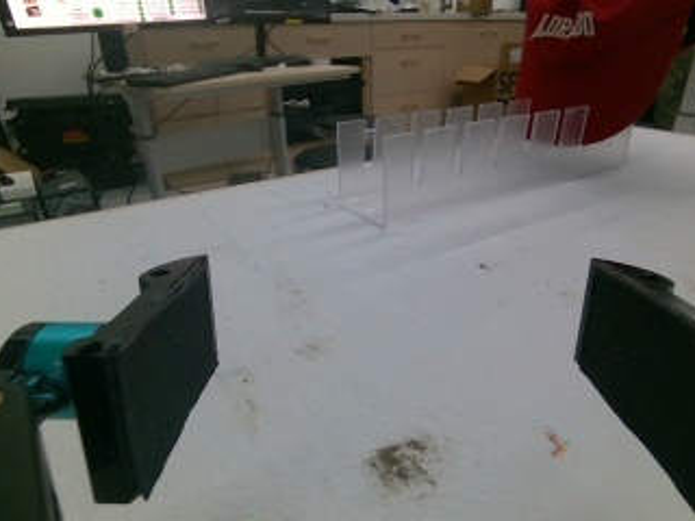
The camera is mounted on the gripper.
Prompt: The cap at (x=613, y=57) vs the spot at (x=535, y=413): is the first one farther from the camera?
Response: Yes.

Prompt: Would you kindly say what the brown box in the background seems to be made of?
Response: It seems to be made of cardboard.

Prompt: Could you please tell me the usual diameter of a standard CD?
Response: About 12 centimetres.

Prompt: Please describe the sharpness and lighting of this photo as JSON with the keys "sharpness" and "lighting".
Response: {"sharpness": "somewhat soft", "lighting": "dim indoor light"}

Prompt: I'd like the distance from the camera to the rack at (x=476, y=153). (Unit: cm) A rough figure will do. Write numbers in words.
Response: Thirty-seven centimetres.

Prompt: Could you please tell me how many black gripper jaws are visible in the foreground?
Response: There are two black gripper jaws visible.

